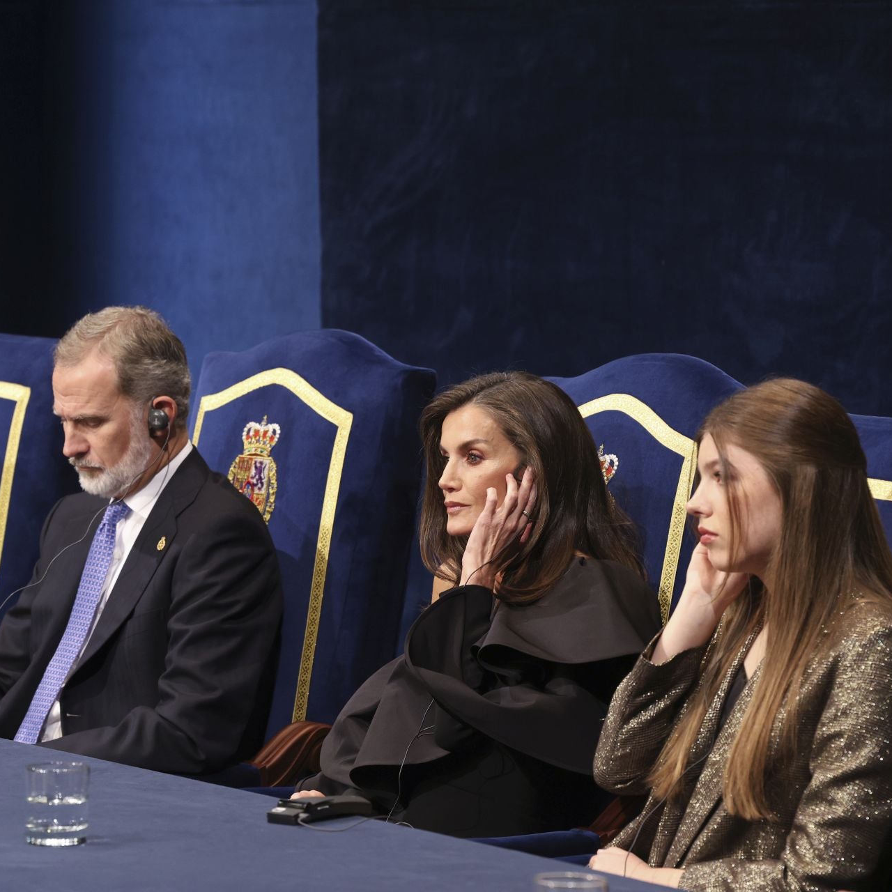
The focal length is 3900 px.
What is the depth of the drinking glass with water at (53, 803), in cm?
383.8
